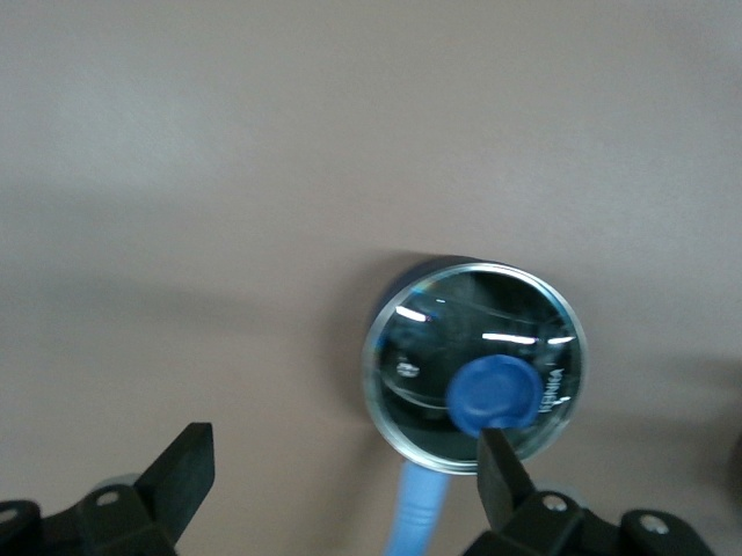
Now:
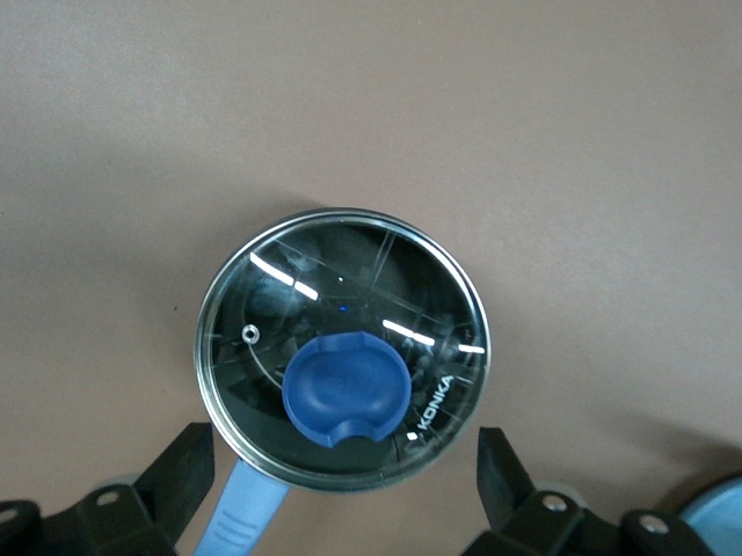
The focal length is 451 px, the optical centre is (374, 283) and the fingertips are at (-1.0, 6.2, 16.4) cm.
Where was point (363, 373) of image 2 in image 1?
[504, 383]
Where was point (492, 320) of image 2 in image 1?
[577, 311]
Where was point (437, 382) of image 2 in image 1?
[547, 376]
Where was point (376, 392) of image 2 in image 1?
[515, 394]
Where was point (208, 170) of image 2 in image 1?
[328, 247]
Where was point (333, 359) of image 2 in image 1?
[480, 377]
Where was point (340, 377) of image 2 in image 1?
[488, 389]
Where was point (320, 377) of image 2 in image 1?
[474, 391]
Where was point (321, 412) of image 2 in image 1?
[480, 416]
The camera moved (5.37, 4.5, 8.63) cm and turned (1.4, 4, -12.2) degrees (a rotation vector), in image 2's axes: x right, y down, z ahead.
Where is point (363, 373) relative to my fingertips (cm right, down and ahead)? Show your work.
Match in image 1: (504, 383)
Lens distortion: small
Corrected for the turn = (504, 383) rotated by (-1.4, -4, 12.2) degrees = (447, 415)
Parallax in x = 447 − 363 = 84 px
Pixels from centre = 447 − 374 = 73 px
Depth = (focal length × move right − pixels from centre × move ahead) / parallax = (451 × 5.37 − 73 × 8.63) / 84 = (2421.87 − 629.99) / 84 = 1791.88 / 84 = 21.3 cm
Right of the camera = (x − centre x) × depth / focal length = (363 − 374) × 21.3 / 451 = -0.5 cm
Down from the camera = (y − centre y) × depth / focal length = (373 − 283) × 21.3 / 451 = 4.3 cm
Offset = (right, down, depth) − fingertips = (-0.5, 4.3, 21.3) − (-1.0, 6.2, 16.4) = (0.5, -1.9, 4.9) cm
Between the fingers? no
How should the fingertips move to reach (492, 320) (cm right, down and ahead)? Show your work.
Match in image 1: (577, 311)
Lens distortion: small
Corrected for the turn = (577, 311) rotated by (-1.4, -4, 12.2) degrees = (530, 359)
Parallax in y = 359 − 320 = 39 px
Pixels from centre = 359 − 283 = 76 px
Depth = (focal length × move down − pixels from centre × move ahead) / parallax = (451 × 4.5 − 76 × 8.63) / 39 = (2029.5 − 655.88) / 39 = 1373.62 / 39 = 35.2 cm
Right of the camera = (x − centre x) × depth / focal length = (492 − 374) × 35.2 / 451 = 9.2 cm
Down from the camera = (y − centre y) × depth / focal length = (320 − 283) × 35.2 / 451 = 2.9 cm
Offset = (right, down, depth) − fingertips = (9.2, 2.9, 35.2) − (-1.0, 6.2, 16.4) = (10.2, -3.3, 18.8) cm
Between the fingers? no
